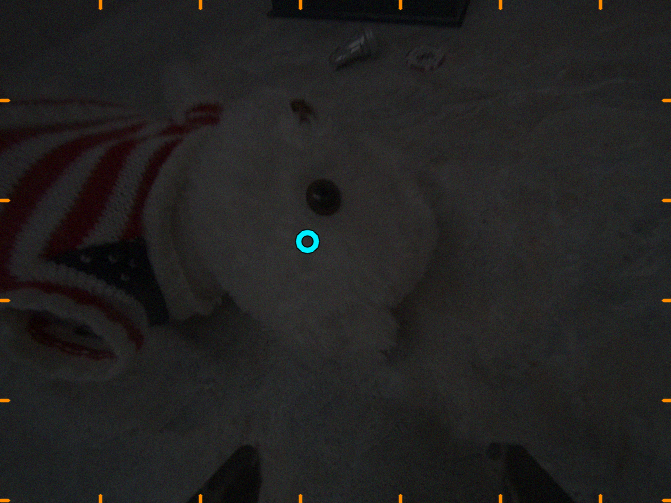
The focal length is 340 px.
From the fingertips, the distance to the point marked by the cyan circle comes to 8.5 centimeters.
